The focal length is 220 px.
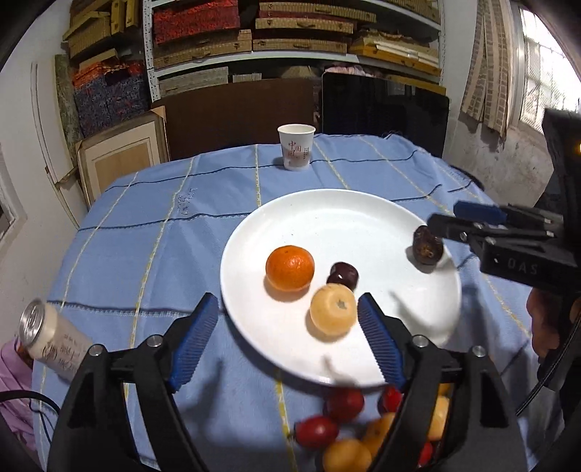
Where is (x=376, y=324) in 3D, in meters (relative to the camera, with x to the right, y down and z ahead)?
(0.040, 0.038, 0.089)

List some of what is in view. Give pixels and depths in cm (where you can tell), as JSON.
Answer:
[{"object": "blue tablecloth", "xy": [163, 236], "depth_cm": 29.6}, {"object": "drink can", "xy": [47, 334]}, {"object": "pale yellow round fruit", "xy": [333, 308], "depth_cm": 17.3}, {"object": "white plate", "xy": [363, 218], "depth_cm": 29.7}, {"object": "small dark fruit", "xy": [343, 273], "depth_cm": 20.4}, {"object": "paper cup", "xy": [296, 146], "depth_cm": 39.4}]

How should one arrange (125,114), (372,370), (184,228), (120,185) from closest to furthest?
(372,370), (184,228), (120,185), (125,114)

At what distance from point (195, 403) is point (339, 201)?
0.30 m

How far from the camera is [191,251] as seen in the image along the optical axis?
10.70 inches

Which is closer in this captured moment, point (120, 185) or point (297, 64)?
point (120, 185)

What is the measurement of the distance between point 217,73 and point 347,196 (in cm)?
114.1

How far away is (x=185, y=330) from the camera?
80 mm

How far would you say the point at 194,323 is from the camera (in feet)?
0.28

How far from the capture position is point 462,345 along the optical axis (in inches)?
6.45

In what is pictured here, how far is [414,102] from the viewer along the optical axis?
106.4cm

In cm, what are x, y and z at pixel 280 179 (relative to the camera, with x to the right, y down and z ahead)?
(-1.2, -11.3, 41.1)

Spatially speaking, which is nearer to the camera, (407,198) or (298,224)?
(298,224)

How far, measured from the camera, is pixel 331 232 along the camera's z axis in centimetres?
28.7

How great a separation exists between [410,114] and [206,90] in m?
1.23

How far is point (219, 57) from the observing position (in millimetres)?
838

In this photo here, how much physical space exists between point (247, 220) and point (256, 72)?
118.5 cm

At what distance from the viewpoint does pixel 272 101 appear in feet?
3.43
